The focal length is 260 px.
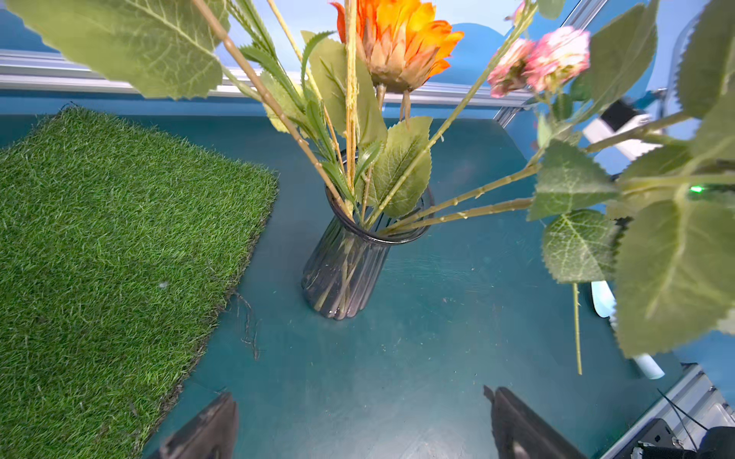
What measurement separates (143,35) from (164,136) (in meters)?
0.400

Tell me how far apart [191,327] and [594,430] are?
606mm

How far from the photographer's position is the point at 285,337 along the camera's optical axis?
1.100 feet

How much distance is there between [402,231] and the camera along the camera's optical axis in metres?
0.216

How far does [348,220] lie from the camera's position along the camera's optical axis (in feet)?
0.653

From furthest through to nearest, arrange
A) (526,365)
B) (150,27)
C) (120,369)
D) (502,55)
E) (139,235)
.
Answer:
(526,365), (139,235), (120,369), (502,55), (150,27)

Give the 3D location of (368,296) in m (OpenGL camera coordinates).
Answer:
(0.008, -0.060, -0.344)

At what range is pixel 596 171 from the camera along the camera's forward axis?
0.303 feet

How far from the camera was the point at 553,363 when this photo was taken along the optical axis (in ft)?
1.430

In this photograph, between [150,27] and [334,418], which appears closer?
[150,27]

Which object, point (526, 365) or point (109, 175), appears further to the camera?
point (526, 365)

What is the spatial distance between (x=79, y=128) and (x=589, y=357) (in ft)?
2.943

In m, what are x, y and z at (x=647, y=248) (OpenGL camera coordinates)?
(0.091, 0.000, -0.082)

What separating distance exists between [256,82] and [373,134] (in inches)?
3.69

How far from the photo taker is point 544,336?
0.454m

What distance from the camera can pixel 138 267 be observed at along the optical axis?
314mm

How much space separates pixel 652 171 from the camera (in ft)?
0.315

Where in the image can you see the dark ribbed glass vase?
(343,274)
